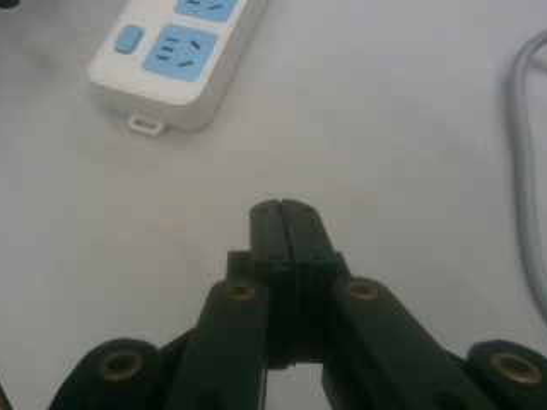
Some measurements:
Find the depth of pixel (117, 125). -> Roughly 22.0 centimeters.
Estimate how far from the lens pixel (522, 105) is. -> Roughly 20.9 centimeters.
which is nearer, pixel (520, 269) or pixel (219, 313) -> Pixel (219, 313).
What depth does the camera see pixel (123, 289) at? -> Roughly 18.7 centimeters.
What's the camera's distance to pixel (4, 164)? -> Roughly 21.3 centimeters.
Along the viewing direction, how far away is pixel (477, 105)? -> Roughly 21.6 centimeters.
